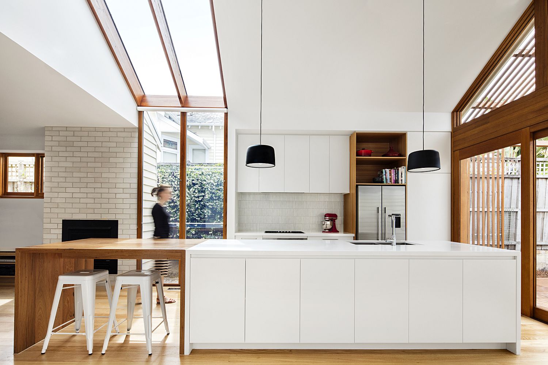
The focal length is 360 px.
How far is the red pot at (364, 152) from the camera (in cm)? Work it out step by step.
Opposite edges: (356, 151), (373, 151)
True span ≈ 25.3 cm
Span in pixels = 373 - 356 = 17 px
Distance from the camera = focal length · true span / span in pixels = 360 · 25.3 / 17 = 535.8 cm
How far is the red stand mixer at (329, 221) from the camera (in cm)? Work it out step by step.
Opposite edges: (330, 213), (330, 232)
True span ≈ 30.3 cm
Span in pixels = 232 - 213 = 19 px
Distance from the camera = focal length · true span / span in pixels = 360 · 30.3 / 19 = 574.1 cm
